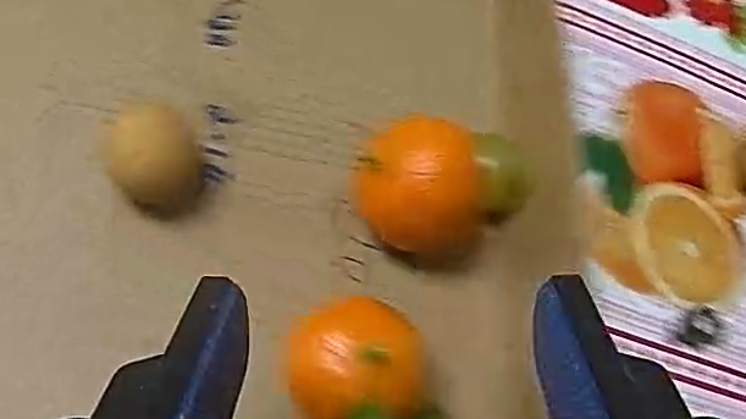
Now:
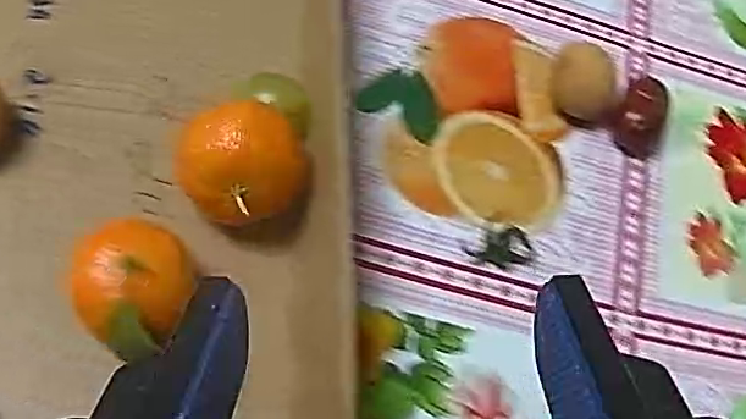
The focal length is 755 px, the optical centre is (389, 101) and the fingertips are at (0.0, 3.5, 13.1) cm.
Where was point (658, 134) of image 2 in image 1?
out of view
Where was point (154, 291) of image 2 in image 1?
[392, 386]
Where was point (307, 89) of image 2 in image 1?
[516, 150]
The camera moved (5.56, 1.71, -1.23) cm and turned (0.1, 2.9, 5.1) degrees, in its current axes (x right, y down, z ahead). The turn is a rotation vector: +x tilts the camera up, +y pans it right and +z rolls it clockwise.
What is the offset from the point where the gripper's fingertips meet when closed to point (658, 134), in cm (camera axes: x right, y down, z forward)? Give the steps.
Same point in image 1: out of view, so can't triangulate
Estimated depth: about 27.3 cm
Right of the camera: about 10.2 cm
Down from the camera: about 1.3 cm
From the fingertips = (right, down, depth) - fingertips = (10.2, 1.3, 27.3) - (0.0, 3.5, 13.1) = (10.2, -2.2, 14.2) cm
Would closing now pinch that exact spot? no
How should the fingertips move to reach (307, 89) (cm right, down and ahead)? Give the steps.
Same point in image 1: (516, 150)
Lens distortion: small
With the camera's turn undone = (516, 150) rotated by (-0.1, -2.9, -5.1) degrees = (481, 141)
Shift in x = 481 - 307 = 174 px
Pixels from centre = 481 - 389 = 92 px
Depth = (focal length * move right - pixels from centre * move ahead) / shift = (755 * 5.56 - 92 * (-1.23)) / 174 = (4197.8 - (-113.16)) / 174 = 4310.96 / 174 = 24.8 cm
Right of the camera = (x - centre x) * depth / focal length = (307 - 389) * 24.8 / 755 = -2.7 cm
Down from the camera = (y - centre y) * depth / focal length = (89 - 101) * 24.8 / 755 = -0.4 cm
From the fingertips = (right, down, depth) - fingertips = (-2.7, -0.4, 24.8) - (0.0, 3.5, 13.1) = (-2.7, -3.9, 11.7) cm
Would closing now pinch that exact spot? no
